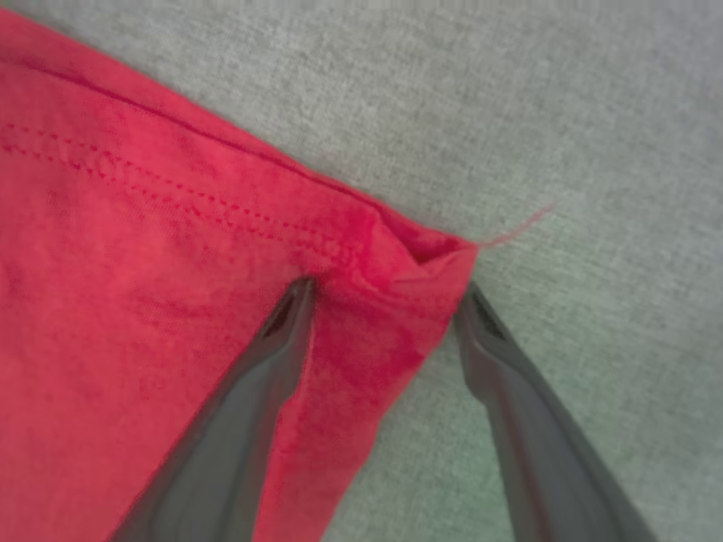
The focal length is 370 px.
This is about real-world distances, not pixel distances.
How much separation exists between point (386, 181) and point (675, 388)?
0.106 meters

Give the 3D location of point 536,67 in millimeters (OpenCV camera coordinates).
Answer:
(45, -53, 91)

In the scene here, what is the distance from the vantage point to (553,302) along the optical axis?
102 mm

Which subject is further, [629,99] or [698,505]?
[698,505]

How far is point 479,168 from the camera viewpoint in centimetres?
9.7

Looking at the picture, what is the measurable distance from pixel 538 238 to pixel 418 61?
57 mm

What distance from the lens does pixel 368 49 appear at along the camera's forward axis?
0.307ft

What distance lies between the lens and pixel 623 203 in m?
0.096

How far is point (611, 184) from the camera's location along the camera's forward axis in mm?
95

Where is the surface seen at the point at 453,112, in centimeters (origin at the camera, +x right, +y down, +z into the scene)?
(2.4, -4.2, 9.5)

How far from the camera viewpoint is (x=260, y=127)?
3.93 inches

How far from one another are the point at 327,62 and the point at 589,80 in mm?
68

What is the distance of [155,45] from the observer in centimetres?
9.6

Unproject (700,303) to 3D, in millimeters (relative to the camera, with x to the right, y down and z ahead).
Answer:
(98, 10, 100)

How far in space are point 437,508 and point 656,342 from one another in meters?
0.082

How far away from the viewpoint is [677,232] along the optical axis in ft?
0.316

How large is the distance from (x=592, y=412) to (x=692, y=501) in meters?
0.051

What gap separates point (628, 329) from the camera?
10.2 cm

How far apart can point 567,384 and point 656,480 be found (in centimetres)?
4.8
